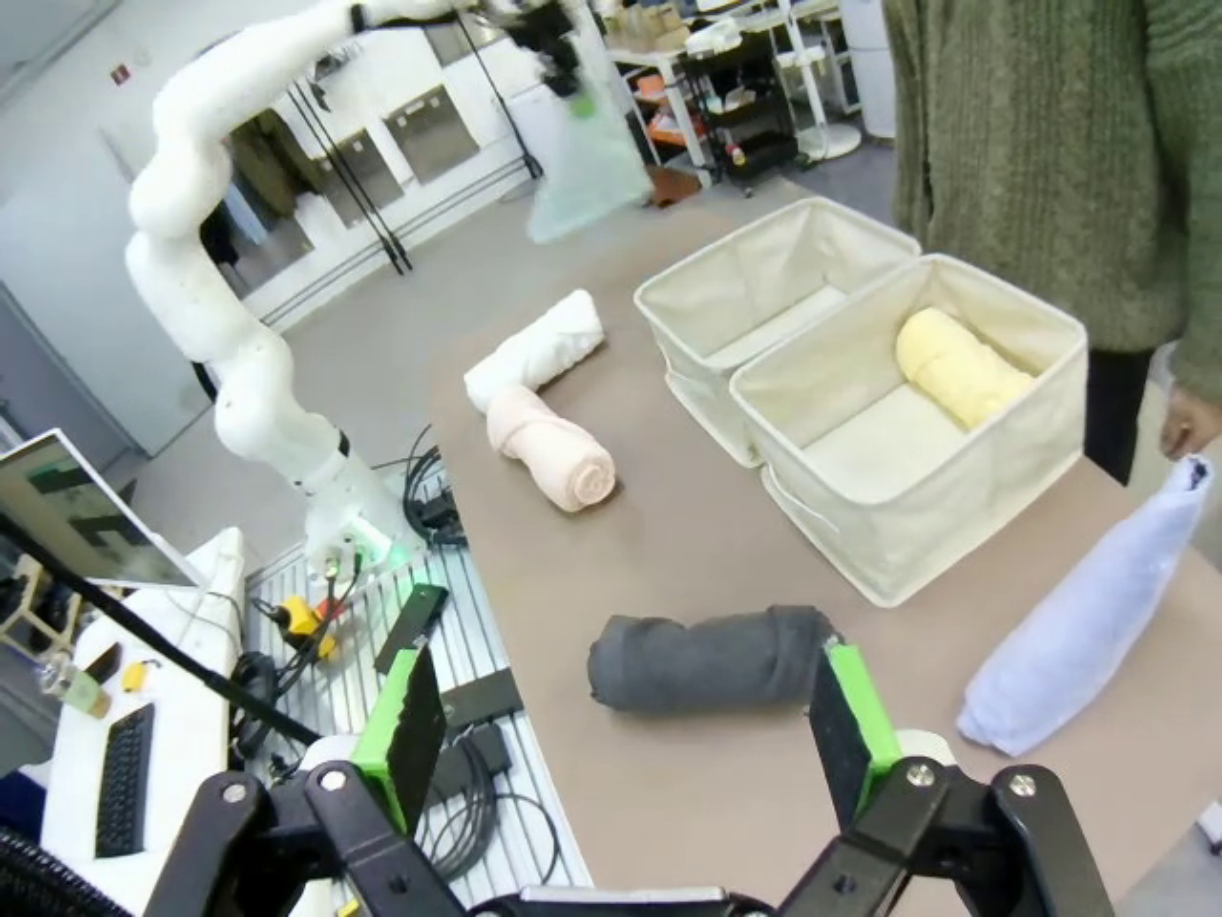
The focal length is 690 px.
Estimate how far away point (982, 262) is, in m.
0.68
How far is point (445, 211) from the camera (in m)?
4.21
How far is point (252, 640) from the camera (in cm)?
109.0
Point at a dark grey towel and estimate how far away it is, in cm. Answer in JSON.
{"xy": [739, 660], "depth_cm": 51.3}
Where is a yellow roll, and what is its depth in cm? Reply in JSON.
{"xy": [944, 358], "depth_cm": 63.3}
